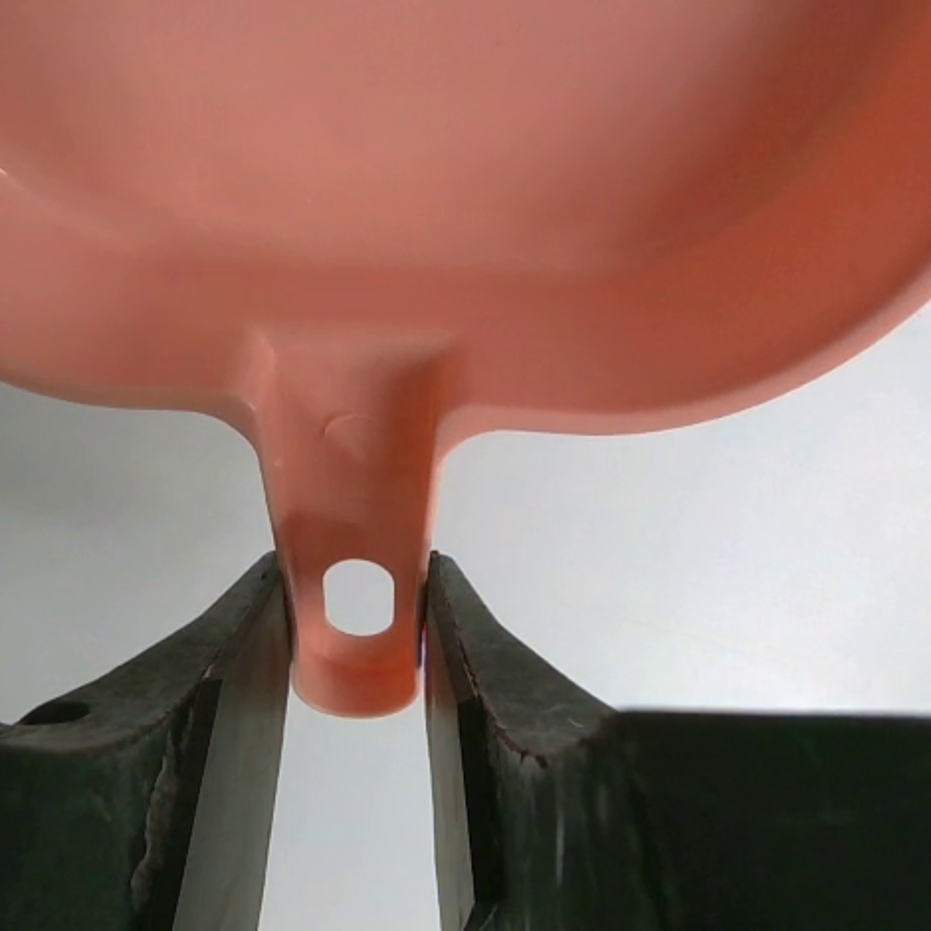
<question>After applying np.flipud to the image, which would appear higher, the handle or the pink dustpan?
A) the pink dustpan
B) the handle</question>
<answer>B</answer>
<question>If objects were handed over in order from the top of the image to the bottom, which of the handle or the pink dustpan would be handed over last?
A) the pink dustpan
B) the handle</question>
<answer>B</answer>
